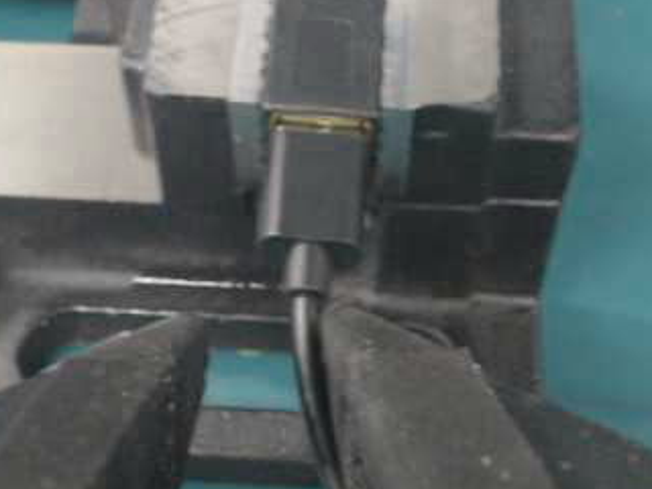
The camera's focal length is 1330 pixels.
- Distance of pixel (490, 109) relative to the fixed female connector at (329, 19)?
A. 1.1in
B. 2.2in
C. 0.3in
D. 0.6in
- A
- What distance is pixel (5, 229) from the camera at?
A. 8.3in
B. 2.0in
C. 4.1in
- A
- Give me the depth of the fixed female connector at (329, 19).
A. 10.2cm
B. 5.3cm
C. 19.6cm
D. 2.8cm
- C
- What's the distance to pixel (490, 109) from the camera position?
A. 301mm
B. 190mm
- B
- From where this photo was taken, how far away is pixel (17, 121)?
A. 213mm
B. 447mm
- A
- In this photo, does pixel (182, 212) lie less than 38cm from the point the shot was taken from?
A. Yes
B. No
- A
